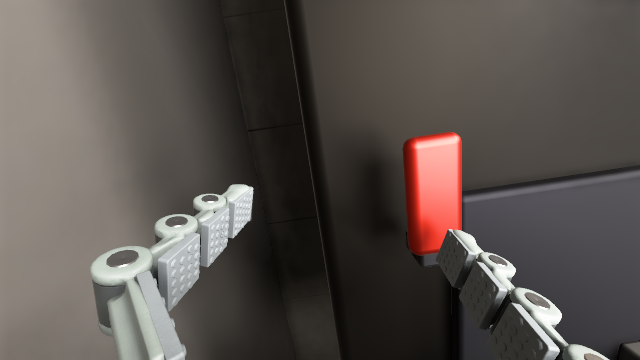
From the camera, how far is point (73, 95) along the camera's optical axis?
269 mm

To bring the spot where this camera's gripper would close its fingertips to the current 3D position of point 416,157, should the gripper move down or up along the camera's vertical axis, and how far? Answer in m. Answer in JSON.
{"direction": "up", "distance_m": 0.040}

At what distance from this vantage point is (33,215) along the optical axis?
21.6cm

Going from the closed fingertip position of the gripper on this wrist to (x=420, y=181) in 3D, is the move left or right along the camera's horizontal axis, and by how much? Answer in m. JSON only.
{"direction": "right", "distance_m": 0.047}

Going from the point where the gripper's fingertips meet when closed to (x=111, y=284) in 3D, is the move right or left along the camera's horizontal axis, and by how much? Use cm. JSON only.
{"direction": "left", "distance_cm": 7.4}

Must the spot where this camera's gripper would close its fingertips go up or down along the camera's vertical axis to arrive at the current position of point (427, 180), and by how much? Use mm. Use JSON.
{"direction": "up", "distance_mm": 26}

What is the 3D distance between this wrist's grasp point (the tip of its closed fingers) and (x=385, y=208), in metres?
0.09

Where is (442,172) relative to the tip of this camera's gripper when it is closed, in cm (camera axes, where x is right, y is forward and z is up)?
(6.0, 0.3, 3.1)

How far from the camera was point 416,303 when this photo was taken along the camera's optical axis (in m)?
0.25

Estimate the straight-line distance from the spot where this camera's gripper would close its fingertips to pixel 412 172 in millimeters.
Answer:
52

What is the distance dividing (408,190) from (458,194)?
1.23 inches

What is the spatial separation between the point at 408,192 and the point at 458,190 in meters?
0.03

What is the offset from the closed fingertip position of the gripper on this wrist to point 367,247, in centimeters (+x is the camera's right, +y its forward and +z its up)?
(3.0, 8.3, -3.8)

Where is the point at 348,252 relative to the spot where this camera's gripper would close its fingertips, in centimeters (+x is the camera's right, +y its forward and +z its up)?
(1.2, 8.3, -4.3)

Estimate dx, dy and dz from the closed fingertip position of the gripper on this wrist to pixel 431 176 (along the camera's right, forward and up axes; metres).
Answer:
(0.054, 0.003, 0.028)

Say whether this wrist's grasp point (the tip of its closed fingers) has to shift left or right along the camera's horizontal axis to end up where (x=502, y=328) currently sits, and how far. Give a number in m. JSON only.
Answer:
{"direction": "right", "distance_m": 0.053}

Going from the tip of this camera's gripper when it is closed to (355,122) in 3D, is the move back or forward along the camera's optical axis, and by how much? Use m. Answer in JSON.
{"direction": "forward", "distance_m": 0.054}

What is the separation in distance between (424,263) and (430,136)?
0.295 feet

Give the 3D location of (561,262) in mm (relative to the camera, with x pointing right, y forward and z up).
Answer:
(219, 220, -75)

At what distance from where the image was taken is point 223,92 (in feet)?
2.47
